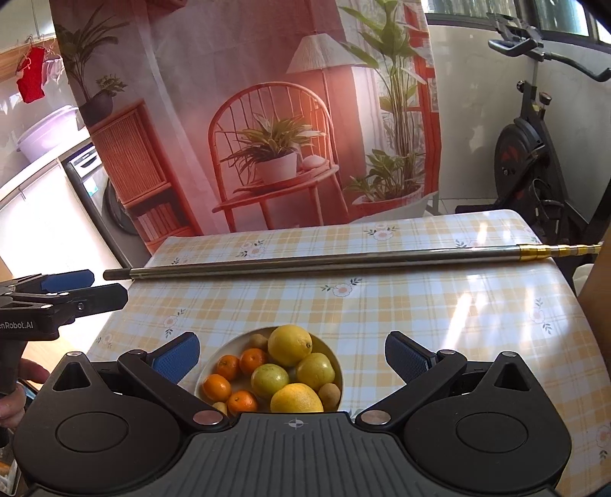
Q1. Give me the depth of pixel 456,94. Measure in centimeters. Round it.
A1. 103 centimeters

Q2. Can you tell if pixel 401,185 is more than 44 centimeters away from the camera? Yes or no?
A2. Yes

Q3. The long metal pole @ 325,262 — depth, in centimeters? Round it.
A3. 49 centimeters

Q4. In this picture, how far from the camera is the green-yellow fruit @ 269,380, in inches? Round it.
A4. 12 inches

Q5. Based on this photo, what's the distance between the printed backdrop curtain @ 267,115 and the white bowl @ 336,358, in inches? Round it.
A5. 29 inches

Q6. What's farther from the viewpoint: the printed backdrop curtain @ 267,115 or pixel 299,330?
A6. The printed backdrop curtain @ 267,115

